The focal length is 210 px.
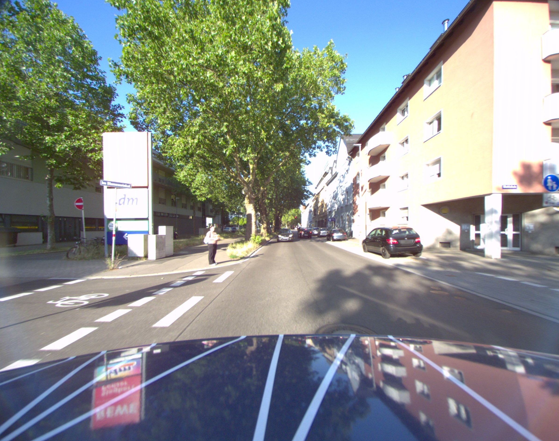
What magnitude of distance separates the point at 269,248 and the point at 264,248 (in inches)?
20.5

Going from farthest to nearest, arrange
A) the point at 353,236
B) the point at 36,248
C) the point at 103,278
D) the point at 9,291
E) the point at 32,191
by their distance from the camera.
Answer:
the point at 353,236
the point at 32,191
the point at 36,248
the point at 103,278
the point at 9,291

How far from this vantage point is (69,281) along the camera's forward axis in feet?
21.8

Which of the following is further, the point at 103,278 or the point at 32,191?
the point at 32,191

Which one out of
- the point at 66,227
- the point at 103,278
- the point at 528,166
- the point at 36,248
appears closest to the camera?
the point at 103,278

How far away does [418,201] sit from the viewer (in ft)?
48.0

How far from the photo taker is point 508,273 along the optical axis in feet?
25.0

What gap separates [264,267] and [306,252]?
528 centimetres

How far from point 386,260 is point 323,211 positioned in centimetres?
4606

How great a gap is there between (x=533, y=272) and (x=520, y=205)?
563 cm

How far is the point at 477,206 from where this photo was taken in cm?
1229

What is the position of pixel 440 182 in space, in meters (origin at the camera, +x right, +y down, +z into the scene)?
(9.53, -2.22, 12.55)

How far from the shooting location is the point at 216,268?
8865 millimetres

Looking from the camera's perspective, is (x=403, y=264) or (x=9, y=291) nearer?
(x=9, y=291)

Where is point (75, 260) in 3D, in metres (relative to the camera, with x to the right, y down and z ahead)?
(-9.49, 1.85, 9.87)

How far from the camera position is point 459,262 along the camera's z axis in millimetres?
9446

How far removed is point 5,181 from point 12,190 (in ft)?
2.39

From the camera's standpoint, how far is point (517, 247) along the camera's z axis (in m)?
11.3

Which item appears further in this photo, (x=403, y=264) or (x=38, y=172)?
(x=38, y=172)

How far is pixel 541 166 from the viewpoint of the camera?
9244mm

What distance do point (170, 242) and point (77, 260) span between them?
3.93m

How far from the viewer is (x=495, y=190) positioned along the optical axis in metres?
9.28

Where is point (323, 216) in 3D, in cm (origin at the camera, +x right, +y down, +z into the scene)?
(1142, -99, 5464)
